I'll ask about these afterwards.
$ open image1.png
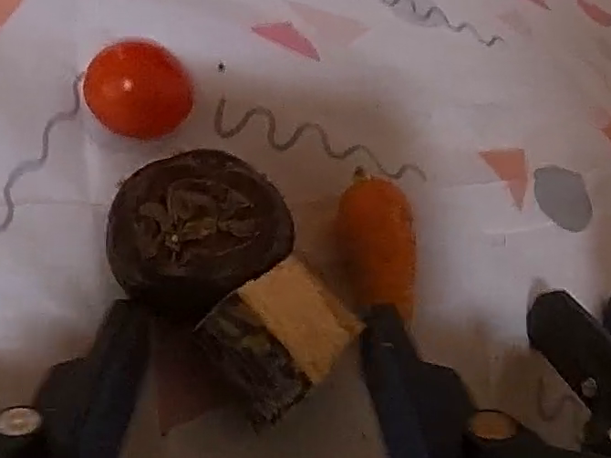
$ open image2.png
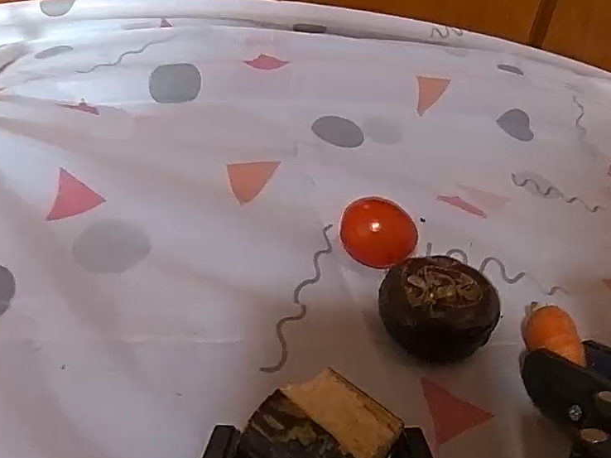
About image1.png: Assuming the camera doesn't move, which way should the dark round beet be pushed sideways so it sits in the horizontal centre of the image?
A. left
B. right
B
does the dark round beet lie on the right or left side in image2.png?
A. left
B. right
B
